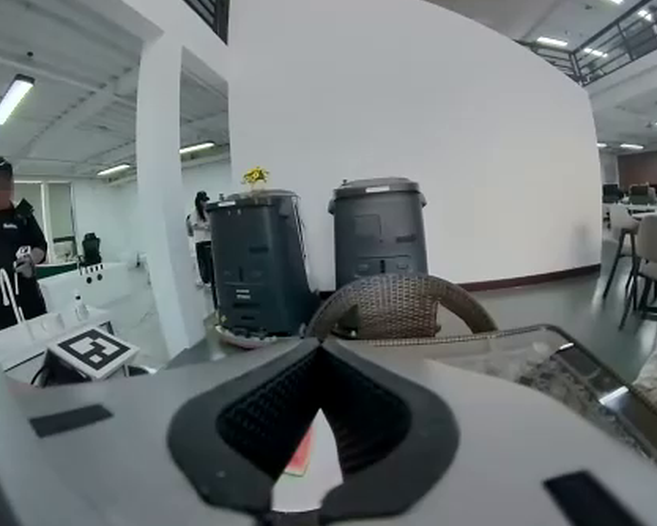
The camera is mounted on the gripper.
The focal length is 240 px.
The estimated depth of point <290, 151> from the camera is 1.9 m.
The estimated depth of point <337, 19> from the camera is 1.5 m.
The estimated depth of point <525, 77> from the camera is 1.4 m.
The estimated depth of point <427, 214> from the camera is 1.9 m.
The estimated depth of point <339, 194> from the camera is 1.3 m.
